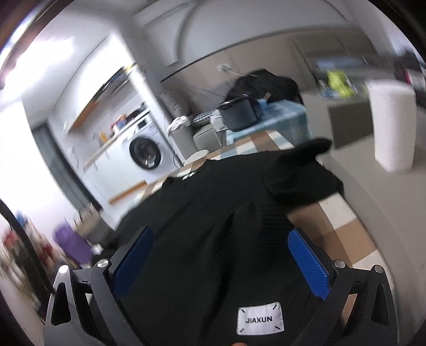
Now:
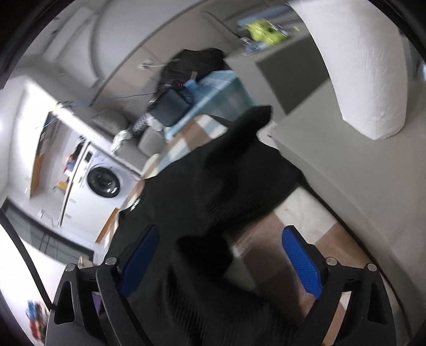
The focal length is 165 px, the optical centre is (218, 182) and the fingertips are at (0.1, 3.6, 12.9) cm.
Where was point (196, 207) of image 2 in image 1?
[255, 188]
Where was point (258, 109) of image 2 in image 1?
[323, 141]
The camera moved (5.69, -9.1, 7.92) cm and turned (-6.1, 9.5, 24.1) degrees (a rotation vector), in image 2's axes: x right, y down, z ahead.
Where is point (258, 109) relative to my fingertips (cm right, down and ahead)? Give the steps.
Match in image 1: (323, 141)
Lens distortion: too large to triangulate
Depth: about 25.2 cm
Right of the camera: about 6.8 cm
Down from the camera: about -12.2 cm
From the fingertips = (right, down, depth) - fingertips = (6.8, -12.2, 25.2) - (0.1, 3.6, 12.9) = (6.7, -15.8, 12.3) cm
Would the fingertips close on that exact spot? no
